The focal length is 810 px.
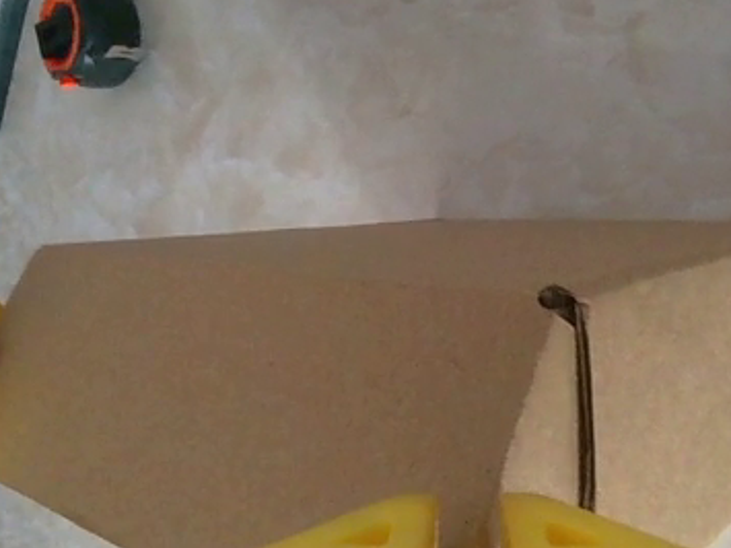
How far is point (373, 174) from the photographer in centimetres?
33.4

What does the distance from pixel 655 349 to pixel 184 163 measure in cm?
34.5

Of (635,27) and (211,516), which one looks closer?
(211,516)

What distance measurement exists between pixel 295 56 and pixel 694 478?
27.7cm

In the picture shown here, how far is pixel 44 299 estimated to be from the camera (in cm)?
19.1

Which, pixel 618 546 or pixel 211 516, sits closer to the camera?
pixel 618 546

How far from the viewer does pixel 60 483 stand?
0.153 metres

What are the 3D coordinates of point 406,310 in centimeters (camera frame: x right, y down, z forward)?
(0.6, 0.5, 11.7)

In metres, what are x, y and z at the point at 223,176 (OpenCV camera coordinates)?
(-0.068, -0.048, 0.406)

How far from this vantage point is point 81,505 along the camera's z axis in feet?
0.479

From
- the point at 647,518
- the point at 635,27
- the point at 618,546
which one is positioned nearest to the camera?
the point at 618,546

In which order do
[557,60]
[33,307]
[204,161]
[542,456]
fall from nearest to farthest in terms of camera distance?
[542,456] < [33,307] < [557,60] < [204,161]

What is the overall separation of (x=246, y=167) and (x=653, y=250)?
0.268 meters

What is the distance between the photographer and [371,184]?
0.336m

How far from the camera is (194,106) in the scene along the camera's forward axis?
418 millimetres

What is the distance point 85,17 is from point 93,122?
0.081m

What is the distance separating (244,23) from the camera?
0.384 meters

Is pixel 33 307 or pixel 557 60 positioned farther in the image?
pixel 557 60

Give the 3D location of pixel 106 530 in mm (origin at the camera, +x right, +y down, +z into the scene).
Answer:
(-41, 41, 139)

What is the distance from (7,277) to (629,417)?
555 mm

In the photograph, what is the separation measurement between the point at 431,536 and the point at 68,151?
48.1cm

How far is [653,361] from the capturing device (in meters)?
0.119

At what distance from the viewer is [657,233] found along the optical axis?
197 mm
